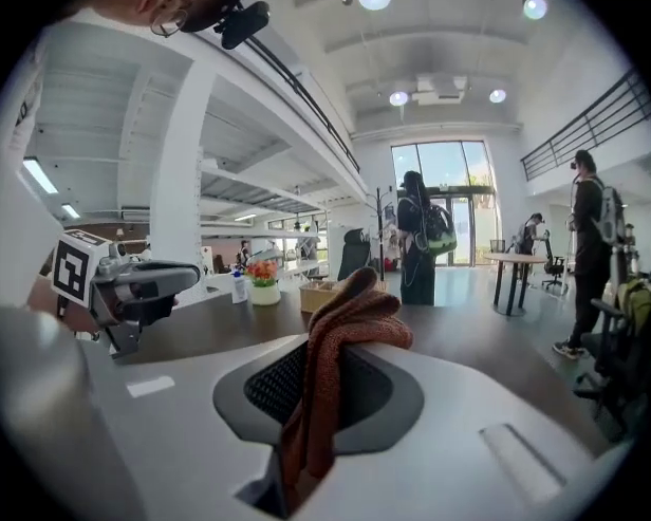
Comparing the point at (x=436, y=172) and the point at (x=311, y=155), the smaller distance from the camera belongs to the point at (x=311, y=155).
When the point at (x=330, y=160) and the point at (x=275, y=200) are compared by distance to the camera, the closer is the point at (x=275, y=200).
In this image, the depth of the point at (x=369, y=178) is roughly 4.5 meters.
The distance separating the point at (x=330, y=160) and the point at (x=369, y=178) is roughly 2.6 meters.
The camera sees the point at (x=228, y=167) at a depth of 2.4 meters.
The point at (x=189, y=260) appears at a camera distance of 0.7 meters.
